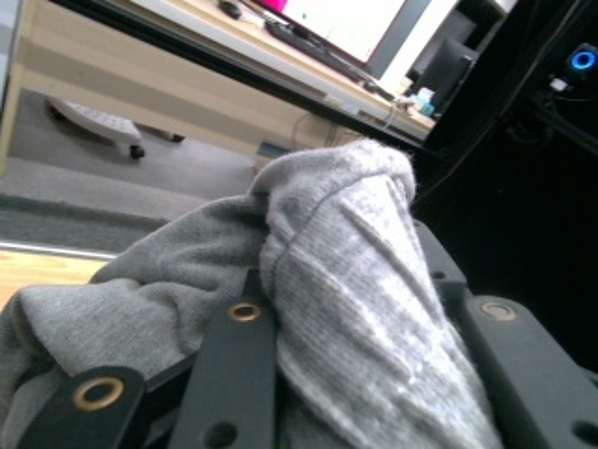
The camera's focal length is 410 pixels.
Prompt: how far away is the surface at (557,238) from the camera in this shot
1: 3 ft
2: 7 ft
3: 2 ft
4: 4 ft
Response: 4: 4 ft

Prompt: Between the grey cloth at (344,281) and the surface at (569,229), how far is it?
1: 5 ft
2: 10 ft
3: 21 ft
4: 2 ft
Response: 1: 5 ft

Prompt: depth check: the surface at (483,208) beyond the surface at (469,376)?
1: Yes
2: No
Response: 1: Yes

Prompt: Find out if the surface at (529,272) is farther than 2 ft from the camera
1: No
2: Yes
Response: 2: Yes

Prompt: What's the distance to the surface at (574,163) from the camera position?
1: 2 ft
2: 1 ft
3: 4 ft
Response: 3: 4 ft

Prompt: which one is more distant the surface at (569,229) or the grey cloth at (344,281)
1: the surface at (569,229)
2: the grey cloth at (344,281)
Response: 1: the surface at (569,229)

